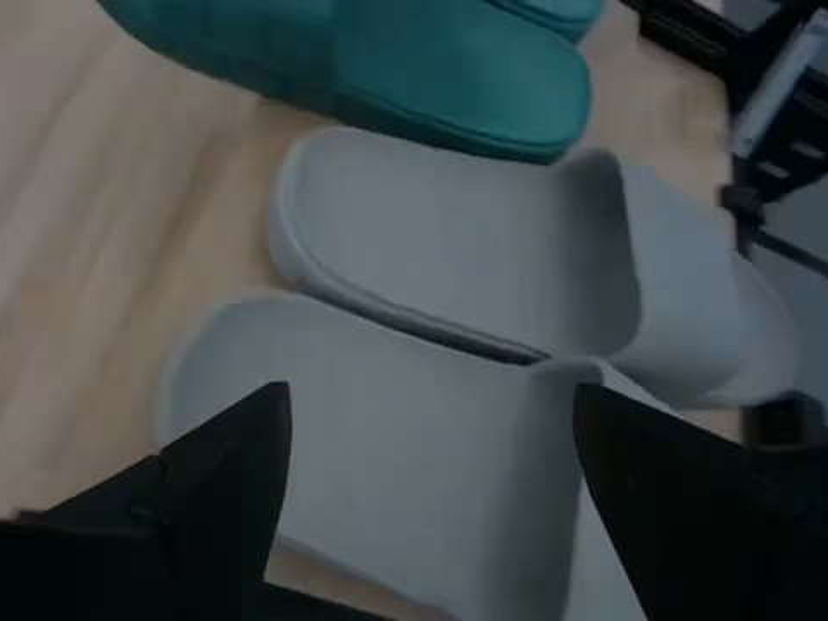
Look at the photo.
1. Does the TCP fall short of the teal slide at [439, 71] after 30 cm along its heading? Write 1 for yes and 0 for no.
0
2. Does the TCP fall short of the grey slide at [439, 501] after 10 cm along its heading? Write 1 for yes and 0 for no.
0
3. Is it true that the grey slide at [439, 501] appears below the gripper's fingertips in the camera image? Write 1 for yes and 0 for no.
1.
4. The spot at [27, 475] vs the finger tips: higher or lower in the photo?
In the photo, the spot at [27, 475] appears lower than the finger tips.
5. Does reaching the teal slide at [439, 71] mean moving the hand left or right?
Right.
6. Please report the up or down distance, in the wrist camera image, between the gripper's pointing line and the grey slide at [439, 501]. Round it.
A correction of 7 cm down.
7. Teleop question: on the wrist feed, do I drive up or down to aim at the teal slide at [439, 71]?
That's a move up.
